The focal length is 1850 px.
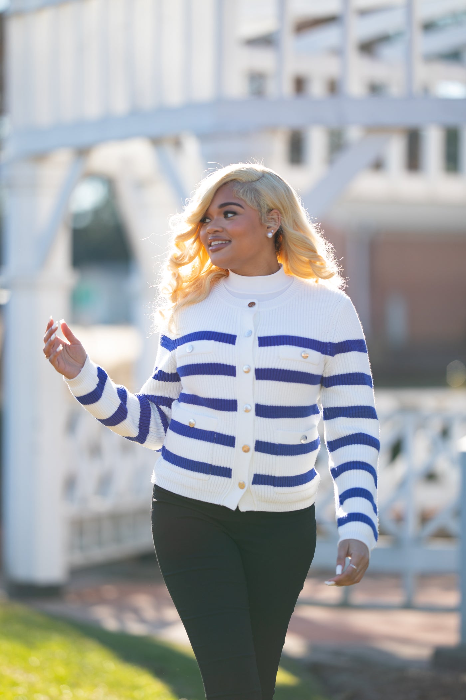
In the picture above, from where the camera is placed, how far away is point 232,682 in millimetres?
4109

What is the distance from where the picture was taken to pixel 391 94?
9695 mm

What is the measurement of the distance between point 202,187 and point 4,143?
9.40 meters

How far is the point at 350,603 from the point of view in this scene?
11086 mm

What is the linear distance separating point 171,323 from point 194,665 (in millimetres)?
4426

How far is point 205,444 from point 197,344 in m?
0.27

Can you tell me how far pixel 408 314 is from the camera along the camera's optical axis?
4422cm

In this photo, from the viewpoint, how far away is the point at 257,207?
4.62m

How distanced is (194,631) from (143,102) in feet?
20.5

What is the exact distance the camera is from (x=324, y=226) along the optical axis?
36875mm

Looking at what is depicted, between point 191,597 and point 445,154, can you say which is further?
point 445,154

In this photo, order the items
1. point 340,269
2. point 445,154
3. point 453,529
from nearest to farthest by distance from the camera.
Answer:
point 340,269 < point 453,529 < point 445,154

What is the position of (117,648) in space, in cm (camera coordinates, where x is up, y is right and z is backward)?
(-153, -59, -948)

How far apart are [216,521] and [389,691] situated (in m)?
4.06

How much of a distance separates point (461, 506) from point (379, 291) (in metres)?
34.6

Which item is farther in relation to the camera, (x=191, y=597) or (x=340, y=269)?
(x=340, y=269)

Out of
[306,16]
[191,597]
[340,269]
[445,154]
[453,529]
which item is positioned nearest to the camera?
[191,597]

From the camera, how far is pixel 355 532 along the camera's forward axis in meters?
4.18

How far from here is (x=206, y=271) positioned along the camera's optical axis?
493 centimetres

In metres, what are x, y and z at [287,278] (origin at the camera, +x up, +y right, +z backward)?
(0.18, 0.14, -4.76)

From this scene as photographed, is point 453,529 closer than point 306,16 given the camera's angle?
Yes

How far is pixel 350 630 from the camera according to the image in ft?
36.8

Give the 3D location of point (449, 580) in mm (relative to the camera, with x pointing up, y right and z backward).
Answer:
(-1712, 1608, -13703)
